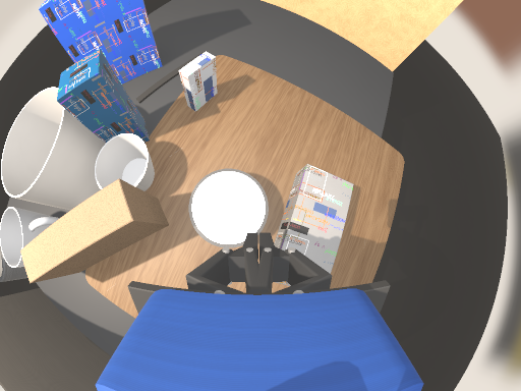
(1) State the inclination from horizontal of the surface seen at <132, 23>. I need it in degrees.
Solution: 90
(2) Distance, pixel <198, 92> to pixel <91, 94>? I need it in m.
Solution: 0.14
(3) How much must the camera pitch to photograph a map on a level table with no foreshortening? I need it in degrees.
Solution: 13
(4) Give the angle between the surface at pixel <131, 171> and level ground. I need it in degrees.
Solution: 0
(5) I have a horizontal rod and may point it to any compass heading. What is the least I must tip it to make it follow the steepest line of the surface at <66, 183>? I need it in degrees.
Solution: 90
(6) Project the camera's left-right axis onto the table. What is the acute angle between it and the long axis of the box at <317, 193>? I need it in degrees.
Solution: 71
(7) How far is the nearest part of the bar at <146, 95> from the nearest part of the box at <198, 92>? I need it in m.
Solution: 0.06
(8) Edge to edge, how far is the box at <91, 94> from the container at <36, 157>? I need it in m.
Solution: 0.01
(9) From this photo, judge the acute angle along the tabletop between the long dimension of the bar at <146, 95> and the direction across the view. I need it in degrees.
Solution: 47
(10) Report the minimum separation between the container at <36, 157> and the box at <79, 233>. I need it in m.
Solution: 0.04
